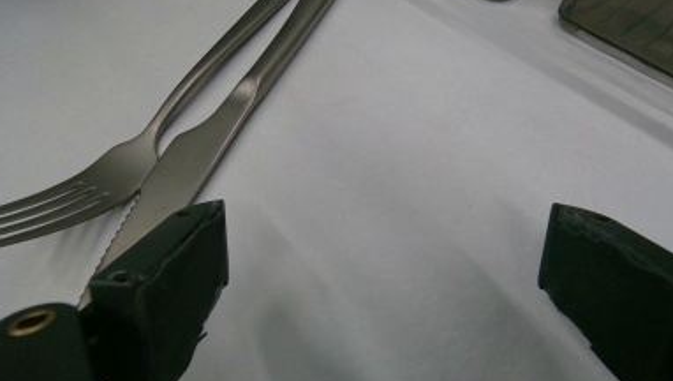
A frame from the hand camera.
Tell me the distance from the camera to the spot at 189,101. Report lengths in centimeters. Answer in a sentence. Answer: Along the camera's viewing axis, the spot at 189,101 is 15.7 cm out.
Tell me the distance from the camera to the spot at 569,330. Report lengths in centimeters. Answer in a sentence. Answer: Along the camera's viewing axis, the spot at 569,330 is 10.1 cm out.
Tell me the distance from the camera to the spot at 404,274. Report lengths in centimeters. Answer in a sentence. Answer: Along the camera's viewing axis, the spot at 404,274 is 11.3 cm out.
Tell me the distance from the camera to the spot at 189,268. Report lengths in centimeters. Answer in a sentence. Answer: Along the camera's viewing axis, the spot at 189,268 is 7.1 cm out.
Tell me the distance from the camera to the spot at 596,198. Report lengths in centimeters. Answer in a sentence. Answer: Along the camera's viewing axis, the spot at 596,198 is 12.3 cm out.
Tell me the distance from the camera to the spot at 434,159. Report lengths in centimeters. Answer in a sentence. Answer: Along the camera's viewing axis, the spot at 434,159 is 13.5 cm out.
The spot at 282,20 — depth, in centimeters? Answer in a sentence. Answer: The spot at 282,20 lies at roughly 18.3 cm from the camera.
